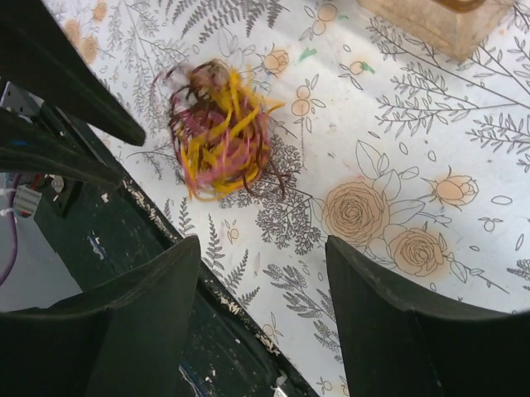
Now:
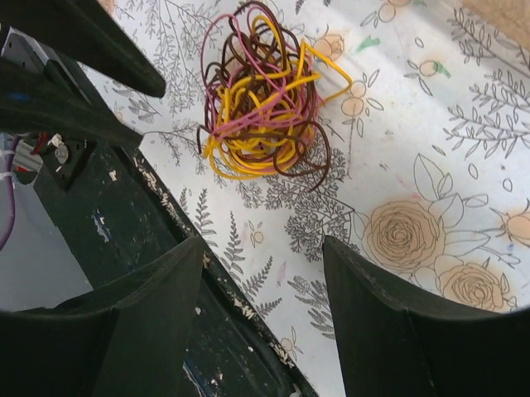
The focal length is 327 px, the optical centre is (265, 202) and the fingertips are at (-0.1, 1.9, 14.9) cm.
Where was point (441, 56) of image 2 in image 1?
[365, 57]
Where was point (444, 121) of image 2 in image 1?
[374, 110]
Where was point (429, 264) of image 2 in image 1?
[379, 234]
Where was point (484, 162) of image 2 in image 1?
[410, 139]
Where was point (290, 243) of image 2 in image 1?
[261, 235]
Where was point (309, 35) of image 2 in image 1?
[259, 53]
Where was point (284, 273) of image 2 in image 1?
[259, 263]
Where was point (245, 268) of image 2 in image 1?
[225, 264]
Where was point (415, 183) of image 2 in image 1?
[358, 165]
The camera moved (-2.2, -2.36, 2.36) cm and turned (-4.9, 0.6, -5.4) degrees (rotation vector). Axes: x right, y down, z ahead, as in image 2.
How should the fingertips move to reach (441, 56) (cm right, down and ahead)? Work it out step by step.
In image 1: (365, 57)
Lens distortion: small
Without the rotation = (365, 57) rotated by (4.9, -0.6, 5.4) degrees = (380, 33)
Parallax in x = 380 - 441 = -61 px
Pixels from centre = 380 - 265 = 115 px
Depth = (focal length * move right - pixels from centre * move ahead) / parallax = (327 * (-2.2) - 115 * 2.36) / (-61) = (-719.4 - 271.4) / (-61) = -990.8 / (-61) = 16.2 cm
Right of the camera: about 8.9 cm
Down from the camera: about -7.3 cm
Offset = (right, down, depth) - fingertips = (8.9, -7.3, 16.2) - (-0.1, 1.9, 14.9) = (9.0, -9.2, 1.3) cm
Between the fingers? no
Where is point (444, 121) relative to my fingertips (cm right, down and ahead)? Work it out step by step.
In image 1: (374, 110)
Lens distortion: small
Without the rotation = (374, 110) rotated by (4.9, -0.6, 5.4) degrees = (383, 90)
Parallax in x = 383 - 444 = -61 px
Pixels from centre = 383 - 265 = 118 px
Depth = (focal length * move right - pixels from centre * move ahead) / parallax = (327 * (-2.2) - 118 * 2.36) / (-61) = (-719.4 - 278.48) / (-61) = -997.88 / (-61) = 16.4 cm
Right of the camera = (x - centre x) * depth / focal length = (444 - 265) * 16.4 / 327 = 9.0 cm
Down from the camera = (y - centre y) * depth / focal length = (121 - 202) * 16.4 / 327 = -4.1 cm
Offset = (right, down, depth) - fingertips = (9.0, -4.1, 16.4) - (-0.1, 1.9, 14.9) = (9.1, -6.0, 1.5) cm
Between the fingers? no
